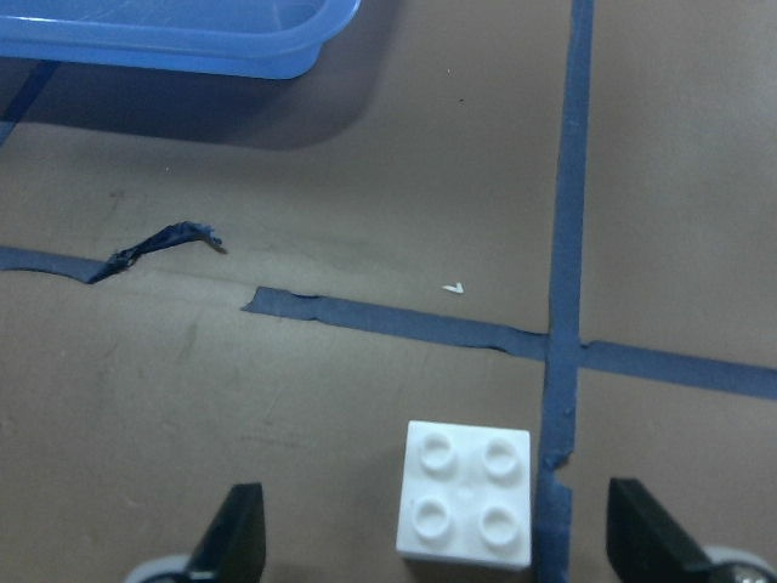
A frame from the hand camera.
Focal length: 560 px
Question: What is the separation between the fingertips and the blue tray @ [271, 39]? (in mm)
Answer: ~169 millimeters

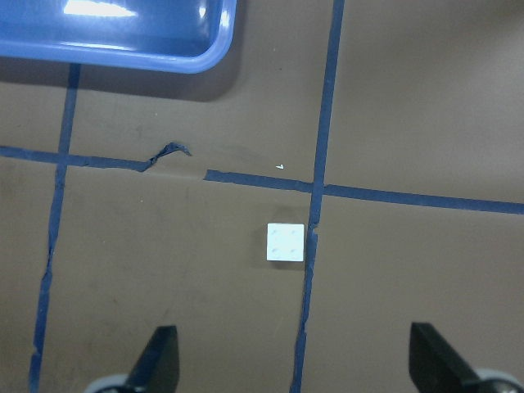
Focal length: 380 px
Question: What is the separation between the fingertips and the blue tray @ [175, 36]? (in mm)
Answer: ~299 millimeters

